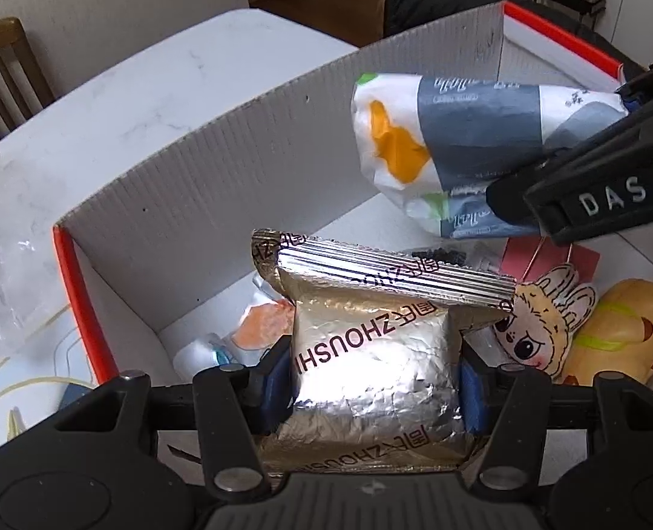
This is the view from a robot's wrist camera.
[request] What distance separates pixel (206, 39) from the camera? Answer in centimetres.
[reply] 45.7 cm
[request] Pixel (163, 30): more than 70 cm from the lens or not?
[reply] Yep
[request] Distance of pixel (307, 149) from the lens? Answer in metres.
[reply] 0.233 m
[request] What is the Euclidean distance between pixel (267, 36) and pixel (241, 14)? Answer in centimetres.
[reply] 8.0 cm
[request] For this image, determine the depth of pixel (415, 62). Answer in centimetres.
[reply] 23.0 cm
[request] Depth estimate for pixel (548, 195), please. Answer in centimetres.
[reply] 10.5 cm
